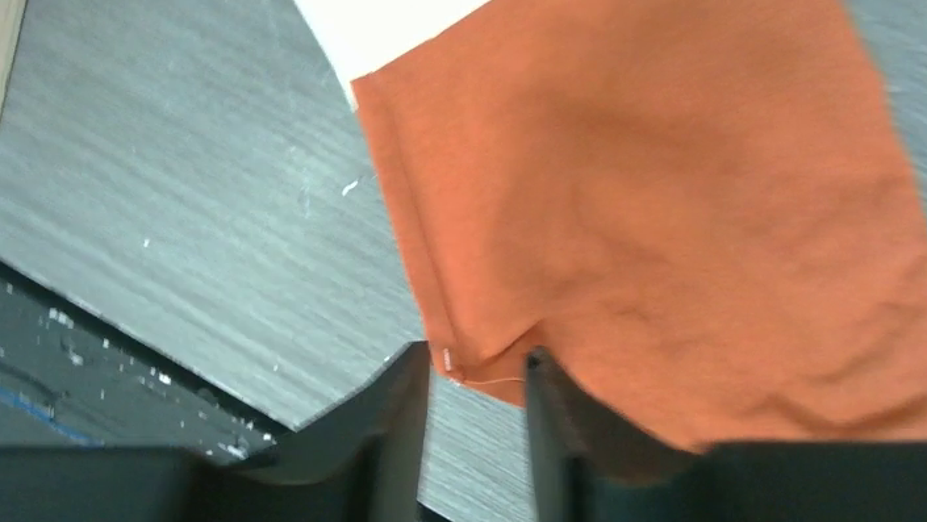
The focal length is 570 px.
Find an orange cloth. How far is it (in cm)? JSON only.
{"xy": [641, 157], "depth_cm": 18.9}
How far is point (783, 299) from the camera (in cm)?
19.3
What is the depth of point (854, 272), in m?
0.185
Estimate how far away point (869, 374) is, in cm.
19.4
